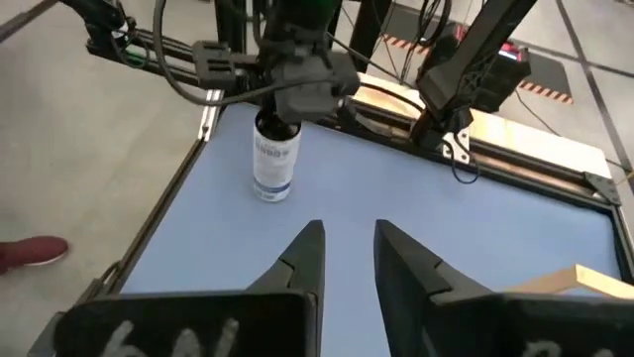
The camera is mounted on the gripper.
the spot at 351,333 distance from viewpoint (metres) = 0.41
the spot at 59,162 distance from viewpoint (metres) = 1.31
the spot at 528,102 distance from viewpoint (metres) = 2.11
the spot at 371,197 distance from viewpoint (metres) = 0.53
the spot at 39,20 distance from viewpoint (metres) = 1.72
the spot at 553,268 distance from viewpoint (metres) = 0.52
